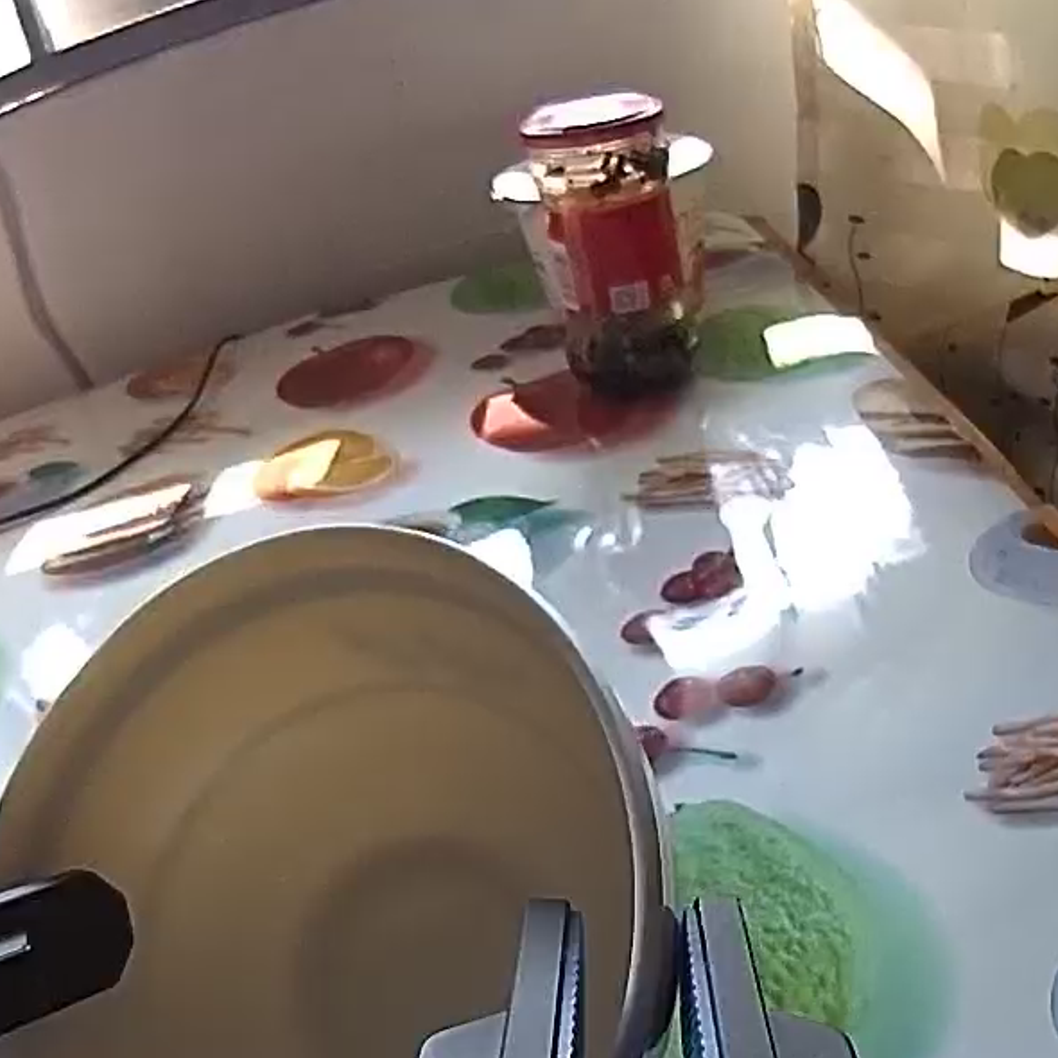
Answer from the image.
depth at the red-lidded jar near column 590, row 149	437 mm
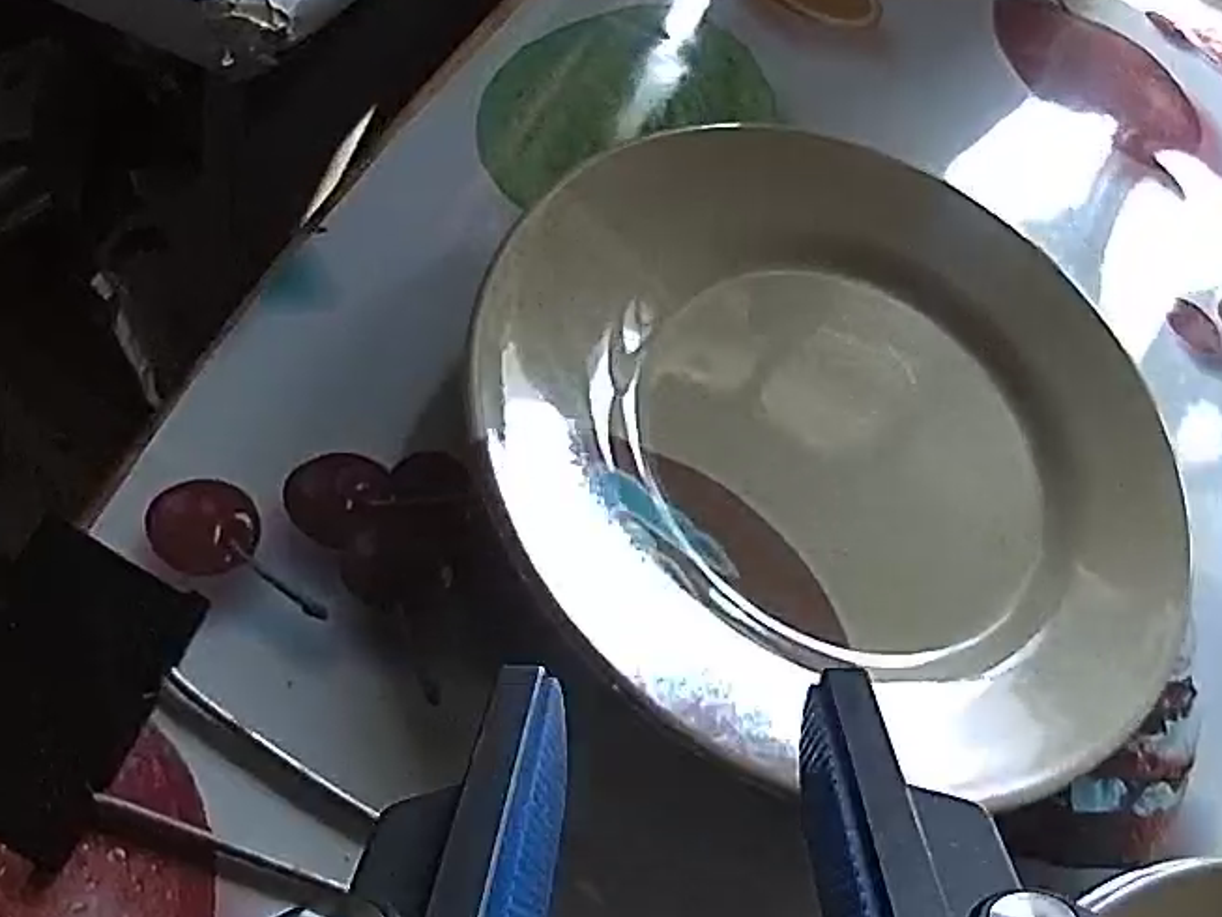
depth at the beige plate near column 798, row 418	217 mm
